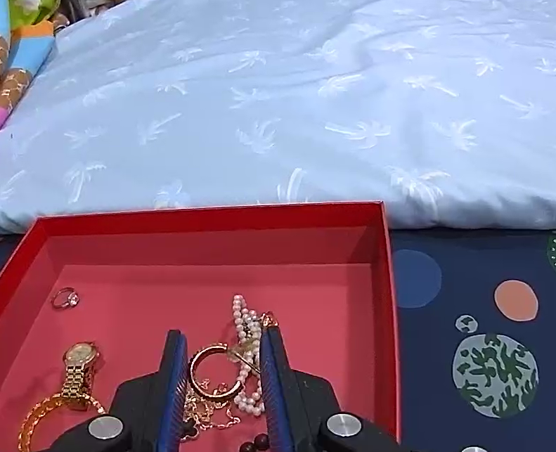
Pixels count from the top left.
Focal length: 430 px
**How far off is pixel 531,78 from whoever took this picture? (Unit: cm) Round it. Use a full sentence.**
In camera coordinates, pixel 531,78 has a depth of 39 centimeters.

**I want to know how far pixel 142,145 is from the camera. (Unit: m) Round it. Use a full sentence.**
Relative to the camera, pixel 142,145 sits at a depth of 0.36 meters.

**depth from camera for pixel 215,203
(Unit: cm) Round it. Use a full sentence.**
From where the picture was taken, pixel 215,203 is about 29 centimeters away.

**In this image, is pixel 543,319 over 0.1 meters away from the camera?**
yes

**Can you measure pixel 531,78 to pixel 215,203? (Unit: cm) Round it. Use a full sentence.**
Measured point to point, pixel 531,78 and pixel 215,203 are 36 centimeters apart.

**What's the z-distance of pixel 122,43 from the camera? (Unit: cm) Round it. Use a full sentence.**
Pixel 122,43 sits 62 centimeters from the camera.

